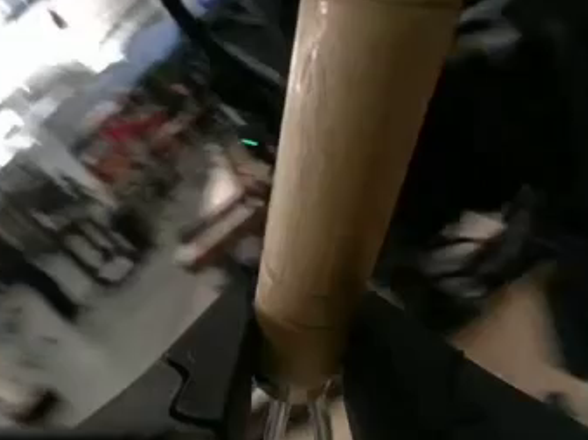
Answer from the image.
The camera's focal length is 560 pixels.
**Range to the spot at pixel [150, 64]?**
The camera is 5.131 meters from the spot at pixel [150, 64].

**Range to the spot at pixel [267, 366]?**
The camera is 0.094 meters from the spot at pixel [267, 366].

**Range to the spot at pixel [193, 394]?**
The camera is 0.064 meters from the spot at pixel [193, 394].

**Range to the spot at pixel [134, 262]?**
The camera is 5.000 meters from the spot at pixel [134, 262].

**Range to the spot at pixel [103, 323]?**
The camera is 4.760 meters from the spot at pixel [103, 323].

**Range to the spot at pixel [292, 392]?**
The camera is 0.094 meters from the spot at pixel [292, 392].

